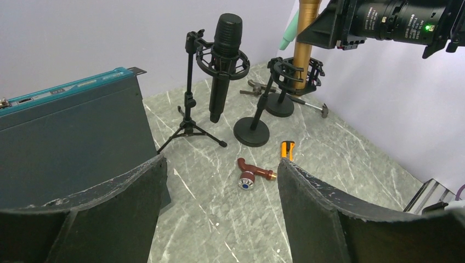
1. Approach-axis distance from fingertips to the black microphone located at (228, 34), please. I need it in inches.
About 10.6 inches along the axis.
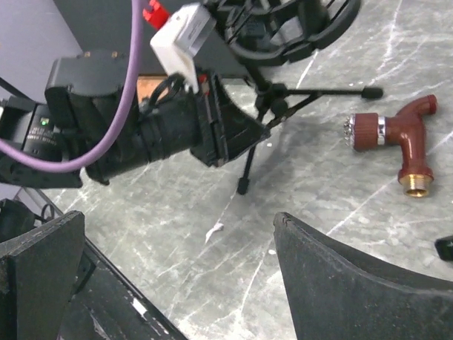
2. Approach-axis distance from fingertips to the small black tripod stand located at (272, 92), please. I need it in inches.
About 9.1 inches along the axis.
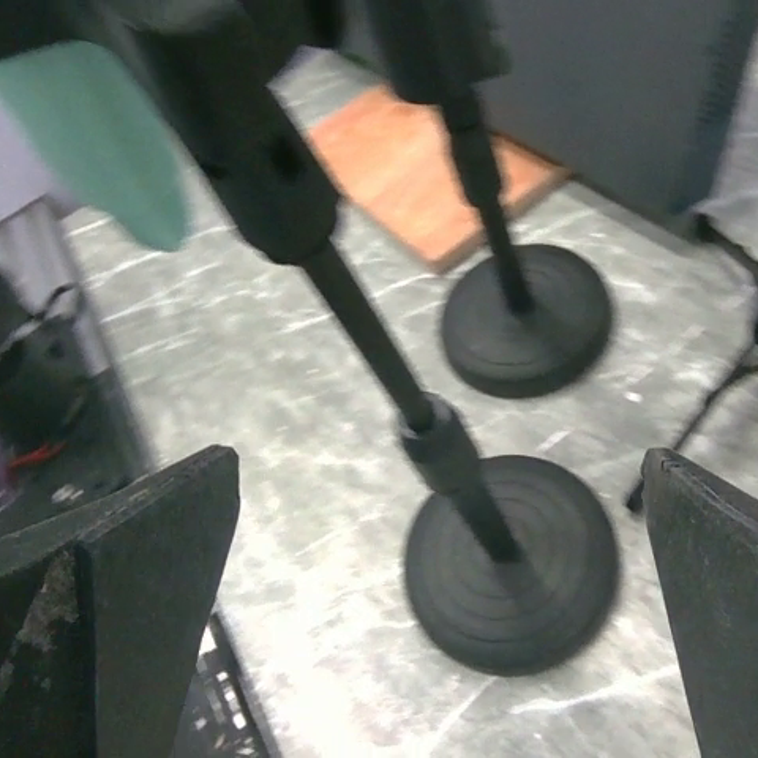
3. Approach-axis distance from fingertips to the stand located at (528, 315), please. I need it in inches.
About 8.4 inches along the axis.
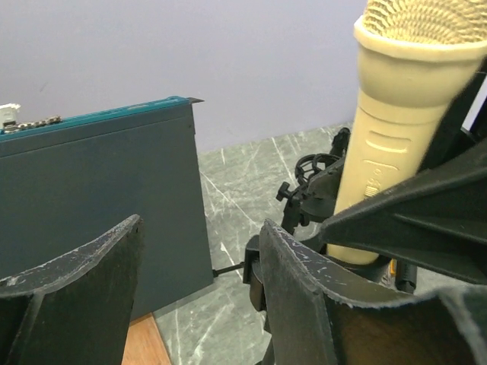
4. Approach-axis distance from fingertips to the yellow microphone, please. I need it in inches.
About 1.7 inches along the axis.
